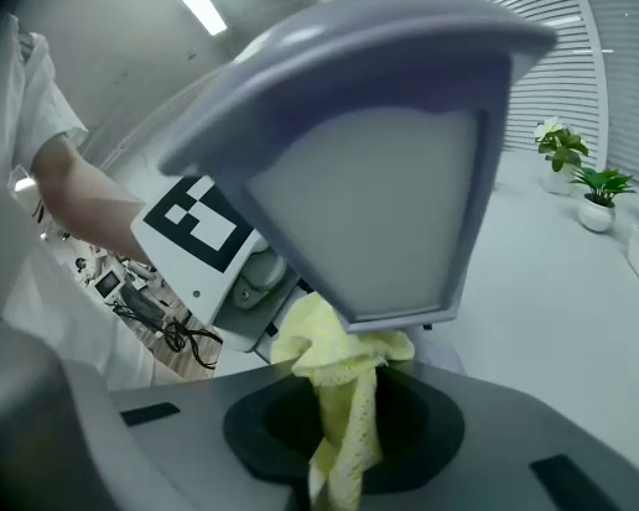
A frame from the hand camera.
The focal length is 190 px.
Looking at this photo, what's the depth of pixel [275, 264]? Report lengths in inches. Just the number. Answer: 4.5
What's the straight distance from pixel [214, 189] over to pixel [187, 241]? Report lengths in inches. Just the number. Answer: 1.3
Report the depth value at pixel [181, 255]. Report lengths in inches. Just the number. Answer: 3.3
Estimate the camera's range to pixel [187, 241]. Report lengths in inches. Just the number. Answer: 3.4
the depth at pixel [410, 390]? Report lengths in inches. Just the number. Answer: 2.3
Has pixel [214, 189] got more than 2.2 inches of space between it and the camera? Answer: Yes.
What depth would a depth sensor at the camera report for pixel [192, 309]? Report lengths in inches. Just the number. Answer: 3.1
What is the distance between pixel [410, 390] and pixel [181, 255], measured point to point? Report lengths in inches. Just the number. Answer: 4.7
